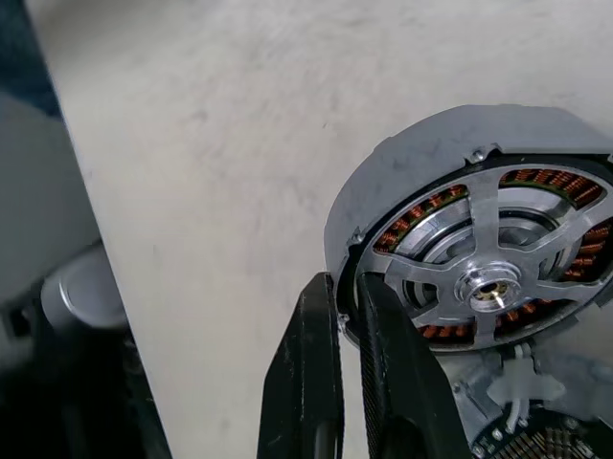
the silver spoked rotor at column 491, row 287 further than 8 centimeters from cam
Yes.

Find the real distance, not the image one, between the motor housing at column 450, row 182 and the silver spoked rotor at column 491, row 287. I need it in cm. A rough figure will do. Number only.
4

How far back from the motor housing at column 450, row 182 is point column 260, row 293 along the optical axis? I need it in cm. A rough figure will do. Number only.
10

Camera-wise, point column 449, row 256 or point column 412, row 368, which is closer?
point column 412, row 368

